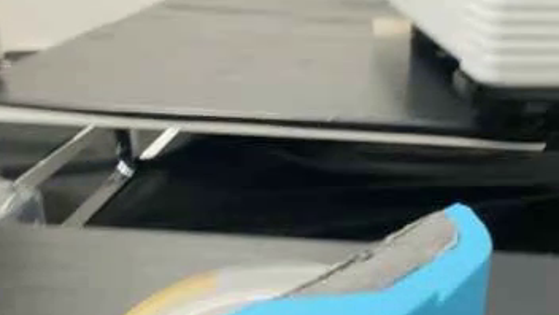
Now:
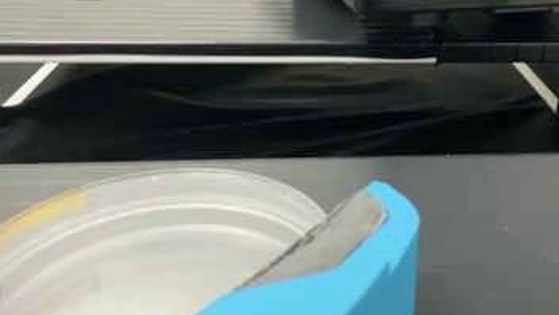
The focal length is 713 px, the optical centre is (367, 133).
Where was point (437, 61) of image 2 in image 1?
[545, 148]
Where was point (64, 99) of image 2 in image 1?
[193, 153]
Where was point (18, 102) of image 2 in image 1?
[153, 155]
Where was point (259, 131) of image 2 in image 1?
[370, 196]
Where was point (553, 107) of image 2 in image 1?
out of view
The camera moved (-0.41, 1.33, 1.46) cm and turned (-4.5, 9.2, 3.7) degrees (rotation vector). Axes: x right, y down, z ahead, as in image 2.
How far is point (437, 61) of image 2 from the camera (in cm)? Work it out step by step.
Match in image 1: (545, 148)
Lens distortion: small
Without the rotation = (545, 148) rotated by (4.5, -9.2, -3.7) degrees = (426, 85)
Parallax in y = 85 - 61 = 24 px
Pixels from centre = 85 - 133 = -48 px
Depth = (focal length × move down - pixels from centre × move ahead) / parallax = (713 × 1.33 - (-48) × 1.46) / 24 = (948.29 - (-70.08)) / 24 = 1018.37 / 24 = 42.4 cm
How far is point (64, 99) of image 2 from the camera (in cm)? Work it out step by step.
Match in image 1: (193, 153)
Lens distortion: small
Without the rotation = (193, 153) rotated by (4.5, -9.2, -3.7) degrees = (65, 112)
Parallax in y = 112 - 99 = 13 px
Pixels from centre = 112 - 133 = -21 px
Depth = (focal length × move down - pixels from centre × move ahead) / parallax = (713 × 1.33 - (-21) × 1.46) / 13 = (948.29 - (-30.66)) / 13 = 978.95 / 13 = 75.3 cm
